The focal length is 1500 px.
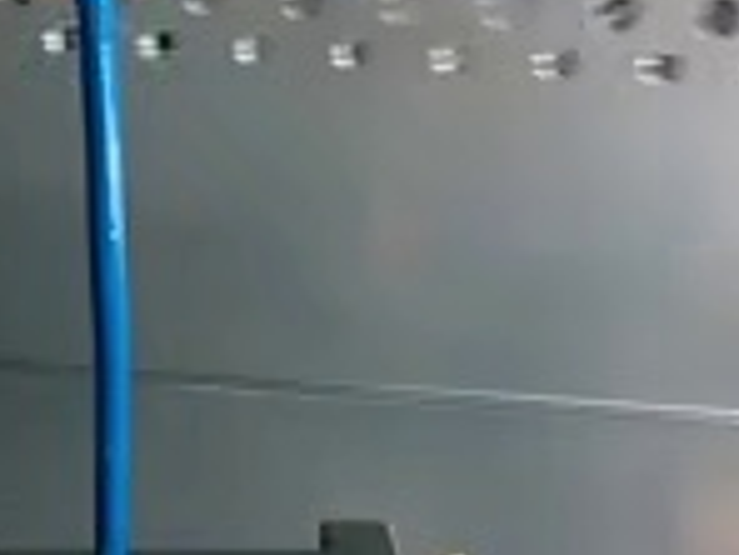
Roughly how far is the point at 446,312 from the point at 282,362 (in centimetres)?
3.6

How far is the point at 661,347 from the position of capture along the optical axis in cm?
32.4

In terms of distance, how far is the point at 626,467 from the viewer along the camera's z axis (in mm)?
327

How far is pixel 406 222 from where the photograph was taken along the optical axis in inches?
12.55

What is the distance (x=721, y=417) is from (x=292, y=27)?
0.120 m

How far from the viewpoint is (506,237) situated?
0.320 metres

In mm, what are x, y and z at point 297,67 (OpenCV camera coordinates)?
(-15, -43, 314)

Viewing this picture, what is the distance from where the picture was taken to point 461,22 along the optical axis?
31.3 cm

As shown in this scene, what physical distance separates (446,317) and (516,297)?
1.5cm

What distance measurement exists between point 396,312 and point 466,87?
0.156ft

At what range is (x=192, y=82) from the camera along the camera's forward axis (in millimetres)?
314

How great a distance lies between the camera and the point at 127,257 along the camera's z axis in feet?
1.045

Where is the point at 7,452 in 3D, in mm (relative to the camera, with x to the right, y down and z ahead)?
(-80, 38, 324)

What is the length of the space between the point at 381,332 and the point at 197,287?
4.0cm

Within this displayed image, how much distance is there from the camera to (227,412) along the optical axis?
32.4cm

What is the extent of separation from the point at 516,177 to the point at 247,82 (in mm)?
58

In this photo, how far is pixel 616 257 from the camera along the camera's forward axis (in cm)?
32.1

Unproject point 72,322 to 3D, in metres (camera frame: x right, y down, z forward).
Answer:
(-0.064, 0.009, 0.320)
